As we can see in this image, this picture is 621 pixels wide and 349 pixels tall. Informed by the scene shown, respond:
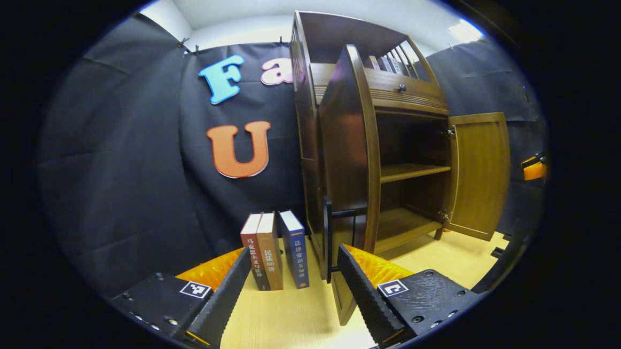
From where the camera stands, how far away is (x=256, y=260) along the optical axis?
397mm

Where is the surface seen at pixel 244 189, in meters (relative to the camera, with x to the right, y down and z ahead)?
(-0.326, 0.087, 0.804)

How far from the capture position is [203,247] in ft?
2.260

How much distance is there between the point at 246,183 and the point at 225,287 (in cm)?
78.0

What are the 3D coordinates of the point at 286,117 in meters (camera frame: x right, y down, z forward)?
(-0.119, -0.334, 0.822)

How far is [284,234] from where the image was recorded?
0.493 metres

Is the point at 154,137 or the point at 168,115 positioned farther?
the point at 168,115

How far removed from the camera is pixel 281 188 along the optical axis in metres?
0.850

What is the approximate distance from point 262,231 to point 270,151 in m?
0.523

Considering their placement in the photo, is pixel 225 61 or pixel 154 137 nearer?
pixel 154 137

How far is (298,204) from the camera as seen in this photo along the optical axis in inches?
34.49

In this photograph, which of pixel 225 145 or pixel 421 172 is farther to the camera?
pixel 225 145

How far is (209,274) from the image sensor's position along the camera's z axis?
0.268 feet

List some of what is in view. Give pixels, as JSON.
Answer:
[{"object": "pale wooden table", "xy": [289, 316]}]

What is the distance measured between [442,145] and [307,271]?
2.381 ft

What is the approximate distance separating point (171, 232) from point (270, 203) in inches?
20.49

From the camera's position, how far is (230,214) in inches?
31.19

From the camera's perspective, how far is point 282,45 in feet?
2.521
